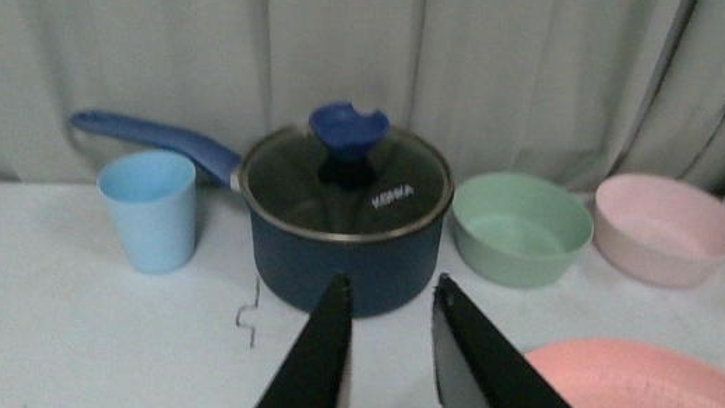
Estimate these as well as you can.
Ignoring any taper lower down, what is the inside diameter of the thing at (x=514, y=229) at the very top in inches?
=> Approximately 4.3 in
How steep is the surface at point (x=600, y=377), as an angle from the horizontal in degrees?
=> Approximately 38°
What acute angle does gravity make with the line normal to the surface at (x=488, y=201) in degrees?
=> Approximately 71°
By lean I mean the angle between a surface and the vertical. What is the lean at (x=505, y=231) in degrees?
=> Approximately 78°
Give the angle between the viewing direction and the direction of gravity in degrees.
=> Approximately 54°
